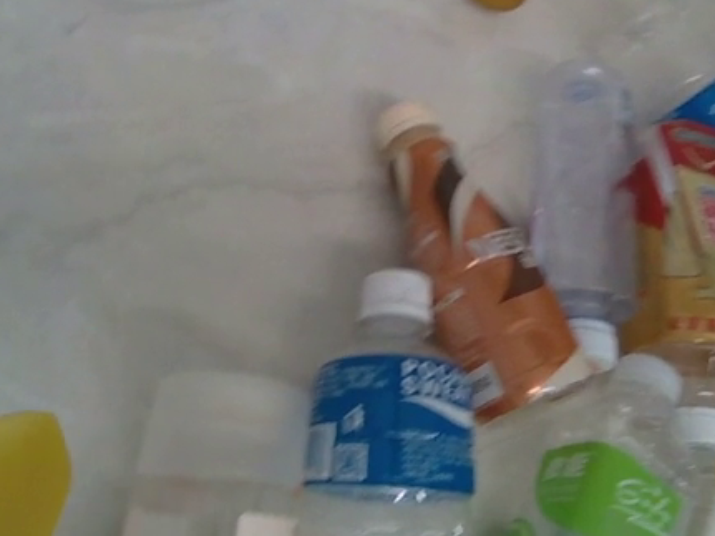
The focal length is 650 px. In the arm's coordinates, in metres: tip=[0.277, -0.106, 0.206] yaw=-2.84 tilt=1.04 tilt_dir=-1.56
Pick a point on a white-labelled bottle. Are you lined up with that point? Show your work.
White-labelled bottle: at (218, 478)
Going straight down, the gripper lands at: (182, 517)
Offset right in the image ~ 0.010 m
Offset up in the image ~ 0.013 m
Image right, in the arm's axes = (cos(yaw), sin(yaw)) = (cos(-2.84), sin(-2.84)) = (-0.955, -0.297)
Image up, in the arm's axes = (-sin(yaw), cos(yaw)) = (0.297, -0.955)
Move = offset right * image right + offset up * image up = 0.010 * (-0.955, -0.297) + 0.013 * (0.297, -0.955) = (-0.006, -0.015) m
New position = tip + move = (0.277, -0.106) + (-0.006, -0.015) = (0.271, -0.121) m
Distance to move = sqrt((-0.006)**2 + (-0.015)**2) = 0.016 m
Lined up (within 0.02 m)? 0.016 < 0.02, so yes
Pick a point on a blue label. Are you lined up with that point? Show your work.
Blue label: at (390, 414)
Going straight down, the gripper lands at: (182, 517)
Offset right in the image ~ 0.063 m
Offset up in the image ~ 0.034 m
Image right, in the arm's axes = (cos(yaw), sin(yaw)) = (cos(-2.84), sin(-2.84)) = (-0.955, -0.297)
Image up, in the arm's axes = (-sin(yaw), cos(yaw)) = (0.297, -0.955)
Move = offset right * image right + offset up * image up = 0.063 * (-0.955, -0.297) + 0.034 * (0.297, -0.955) = (-0.050, -0.051) m
New position = tip + move = (0.277, -0.106) + (-0.050, -0.051) = (0.227, -0.157) m
Distance to move = sqrt((-0.050)**2 + (-0.051)**2) = 0.071 m
Lined up (within 0.02 m)? 0.071 >= 0.02, so no
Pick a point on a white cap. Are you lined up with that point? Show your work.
White cap: at (221, 425)
Going straight down, the gripper lands at: (182, 517)
Offset right in the image ~ 0.010 m
Offset up in the image ~ 0.031 m
Image right, in the arm's axes = (cos(yaw), sin(yaw)) = (cos(-2.84), sin(-2.84)) = (-0.955, -0.297)
Image up, in the arm's axes = (-sin(yaw), cos(yaw)) = (0.297, -0.955)
Move = offset right * image right + offset up * image up = 0.010 * (-0.955, -0.297) + 0.031 * (0.297, -0.955) = (0.000, -0.033) m
New position = tip + move = (0.277, -0.106) + (0.000, -0.033) = (0.277, -0.139) m
Distance to move = sqrt(0.000**2 + (-0.033)**2) = 0.033 m
Lined up (within 0.02 m)? 0.033 >= 0.02, so no
